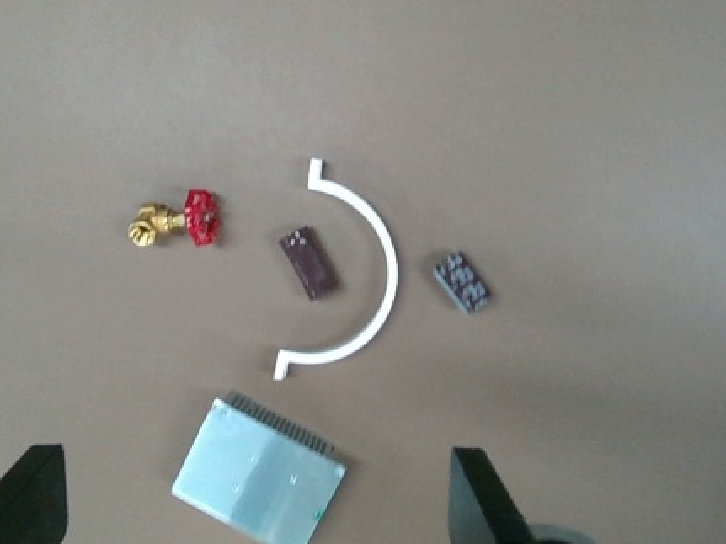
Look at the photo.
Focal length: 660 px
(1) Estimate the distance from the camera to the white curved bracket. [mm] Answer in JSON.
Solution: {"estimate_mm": 581}
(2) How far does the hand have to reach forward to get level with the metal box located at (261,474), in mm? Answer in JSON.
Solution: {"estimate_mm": 397}
